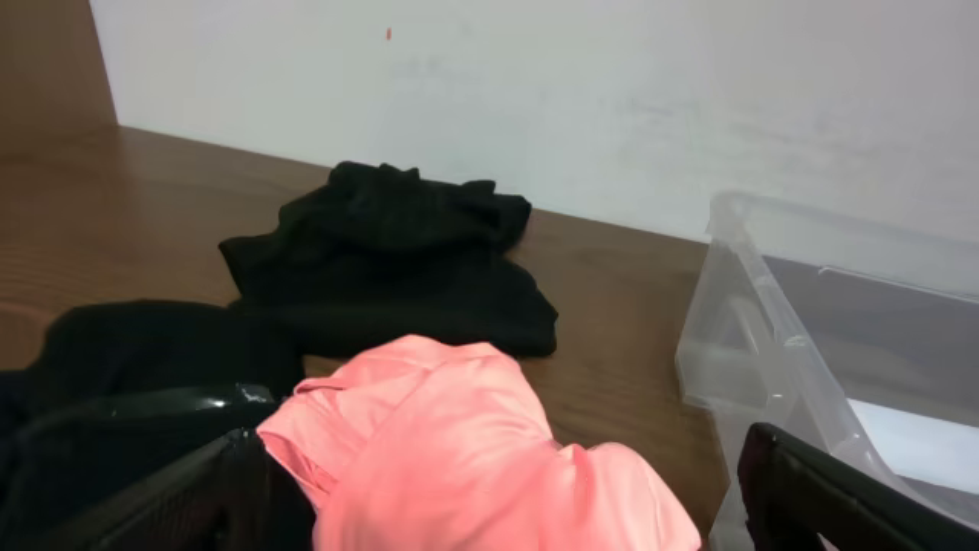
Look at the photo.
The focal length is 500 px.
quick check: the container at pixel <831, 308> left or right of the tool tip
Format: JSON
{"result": "right"}
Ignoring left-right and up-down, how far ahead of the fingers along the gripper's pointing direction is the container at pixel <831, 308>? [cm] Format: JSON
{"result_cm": 26.9}
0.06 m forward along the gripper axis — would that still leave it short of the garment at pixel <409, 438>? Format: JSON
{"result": true}
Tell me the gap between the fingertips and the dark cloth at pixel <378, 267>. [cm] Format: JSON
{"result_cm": 28.6}
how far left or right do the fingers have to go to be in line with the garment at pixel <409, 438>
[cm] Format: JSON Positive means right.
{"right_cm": -4.0}
